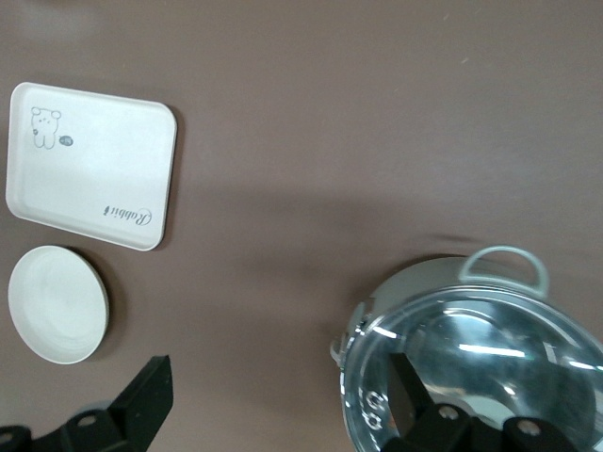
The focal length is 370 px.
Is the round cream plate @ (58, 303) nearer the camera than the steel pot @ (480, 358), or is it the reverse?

The steel pot.

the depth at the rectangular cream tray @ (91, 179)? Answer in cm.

Approximately 57 cm.

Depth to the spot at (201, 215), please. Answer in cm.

About 53 cm from the camera.

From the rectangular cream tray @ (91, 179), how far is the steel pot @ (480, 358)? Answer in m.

About 0.60 m apart.

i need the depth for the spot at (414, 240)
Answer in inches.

Depth: 18 in.

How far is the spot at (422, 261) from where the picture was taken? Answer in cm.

Depth: 45 cm.

